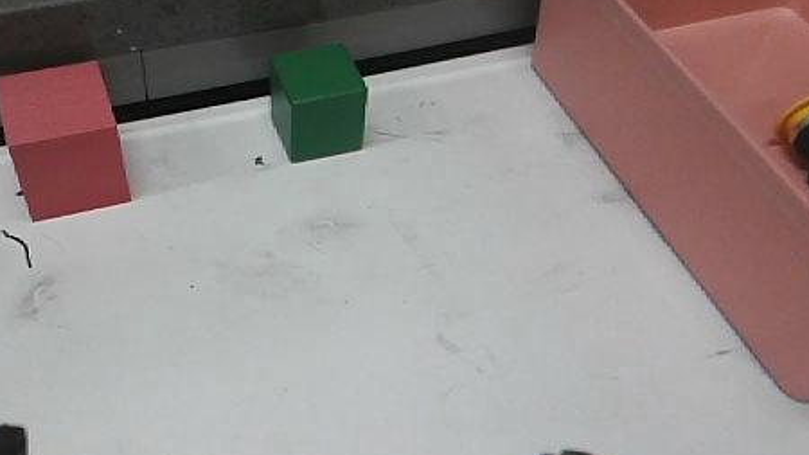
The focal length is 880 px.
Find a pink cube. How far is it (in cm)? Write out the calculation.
Pixel: (60, 123)
Opposite edges: (48, 68), (77, 211)
Span in the image = sqrt((77 - 48)^2 + (211 - 68)^2) = 146 px
Real span: about 8.2 cm
Distance = focal length * real span / span in the image = 880 * 8.2 / 146 = 49.4 cm
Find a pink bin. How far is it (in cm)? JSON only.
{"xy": [691, 22], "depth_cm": 64.1}
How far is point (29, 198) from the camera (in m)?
0.500
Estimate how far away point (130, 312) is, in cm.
47.6
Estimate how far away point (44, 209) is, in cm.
50.9
